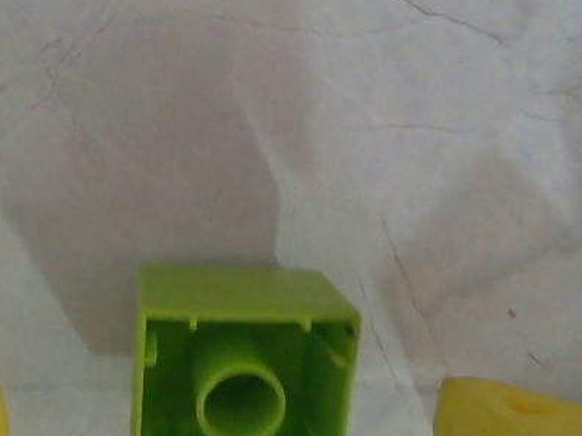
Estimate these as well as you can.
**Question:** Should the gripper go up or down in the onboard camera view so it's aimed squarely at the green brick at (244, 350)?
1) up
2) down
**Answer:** 1

